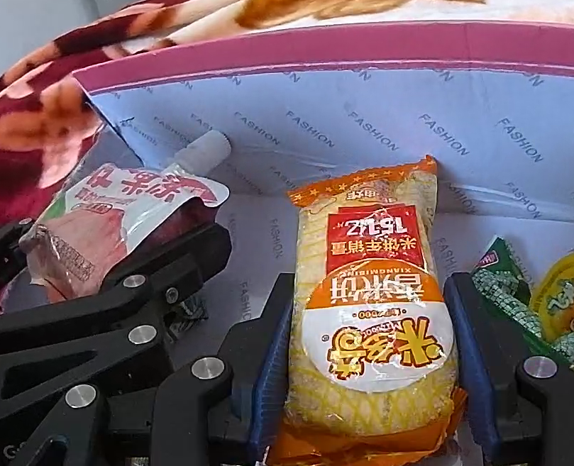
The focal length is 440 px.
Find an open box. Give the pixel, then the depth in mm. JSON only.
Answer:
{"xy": [447, 121], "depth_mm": 131}

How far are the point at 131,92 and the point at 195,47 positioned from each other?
5.6 centimetres

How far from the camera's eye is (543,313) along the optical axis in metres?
0.109

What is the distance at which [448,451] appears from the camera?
94 millimetres

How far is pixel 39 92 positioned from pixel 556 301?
0.450 metres

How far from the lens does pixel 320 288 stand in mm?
109

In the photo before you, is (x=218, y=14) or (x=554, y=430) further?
(x=218, y=14)

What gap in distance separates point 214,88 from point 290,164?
0.162 ft

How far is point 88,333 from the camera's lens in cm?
10.8

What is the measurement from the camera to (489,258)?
0.128 meters

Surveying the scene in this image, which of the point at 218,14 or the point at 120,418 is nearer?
the point at 120,418

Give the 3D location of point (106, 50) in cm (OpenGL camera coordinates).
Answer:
(-21.4, 19.3, -43.4)

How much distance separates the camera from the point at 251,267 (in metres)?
0.196

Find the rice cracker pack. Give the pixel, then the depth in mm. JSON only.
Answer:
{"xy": [368, 306], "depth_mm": 101}

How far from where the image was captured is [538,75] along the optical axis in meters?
0.098

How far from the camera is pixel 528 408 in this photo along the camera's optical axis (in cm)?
6.6

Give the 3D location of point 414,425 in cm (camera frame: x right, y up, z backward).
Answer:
(2.5, -4.2, -8.4)

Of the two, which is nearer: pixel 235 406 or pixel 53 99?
pixel 235 406

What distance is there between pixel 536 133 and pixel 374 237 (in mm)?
62
